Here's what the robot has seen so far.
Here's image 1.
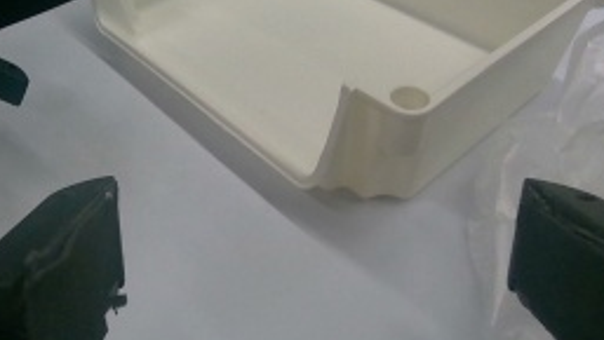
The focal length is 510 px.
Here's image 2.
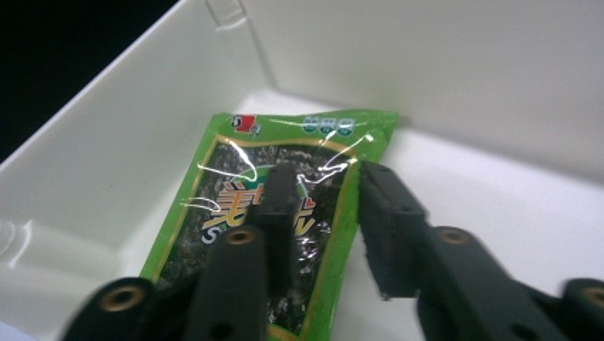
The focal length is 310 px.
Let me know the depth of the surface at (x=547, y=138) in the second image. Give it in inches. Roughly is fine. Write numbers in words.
five inches
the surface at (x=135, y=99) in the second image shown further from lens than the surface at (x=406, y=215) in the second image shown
yes
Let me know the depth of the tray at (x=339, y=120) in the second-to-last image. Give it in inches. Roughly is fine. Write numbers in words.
nine inches
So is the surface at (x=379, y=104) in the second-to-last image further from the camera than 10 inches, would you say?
no
